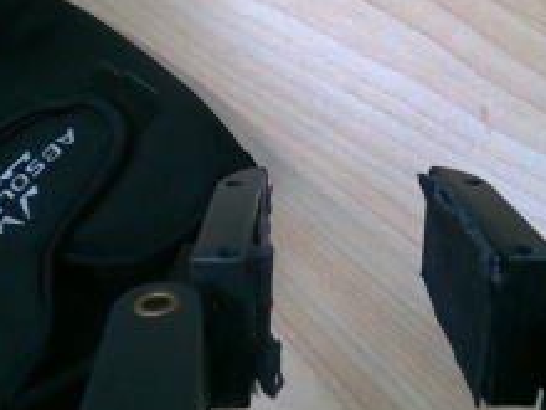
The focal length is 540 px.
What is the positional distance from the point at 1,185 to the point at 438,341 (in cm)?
12.8

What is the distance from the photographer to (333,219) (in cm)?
16.6

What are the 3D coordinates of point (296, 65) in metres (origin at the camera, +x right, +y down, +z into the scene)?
(0.008, -0.048, 0.184)

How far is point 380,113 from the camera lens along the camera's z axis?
0.570 ft

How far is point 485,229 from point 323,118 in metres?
0.107

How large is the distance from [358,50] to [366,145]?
0.117 ft

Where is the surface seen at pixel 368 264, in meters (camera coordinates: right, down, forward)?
(0.028, 0.017, 0.160)

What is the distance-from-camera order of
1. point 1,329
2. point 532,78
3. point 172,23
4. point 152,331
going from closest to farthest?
1. point 152,331
2. point 1,329
3. point 532,78
4. point 172,23

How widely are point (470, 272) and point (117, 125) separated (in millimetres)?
108

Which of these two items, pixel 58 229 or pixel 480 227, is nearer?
pixel 480 227

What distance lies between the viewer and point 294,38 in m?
0.188

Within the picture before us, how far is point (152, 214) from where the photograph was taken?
0.143m

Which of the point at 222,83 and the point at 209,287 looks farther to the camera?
the point at 222,83

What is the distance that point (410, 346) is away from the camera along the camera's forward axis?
0.496 ft

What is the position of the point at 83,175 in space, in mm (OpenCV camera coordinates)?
(-51, -8, 149)

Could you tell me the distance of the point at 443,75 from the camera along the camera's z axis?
17.4 cm

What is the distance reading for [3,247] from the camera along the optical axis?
0.148 metres

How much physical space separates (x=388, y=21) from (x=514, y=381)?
14.1 cm

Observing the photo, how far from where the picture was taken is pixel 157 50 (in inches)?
7.74

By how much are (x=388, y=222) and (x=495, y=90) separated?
56 millimetres

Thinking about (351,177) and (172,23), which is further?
(172,23)

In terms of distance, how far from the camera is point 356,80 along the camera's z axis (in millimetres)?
179

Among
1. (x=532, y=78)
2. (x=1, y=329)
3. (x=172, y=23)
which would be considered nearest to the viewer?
(x=1, y=329)
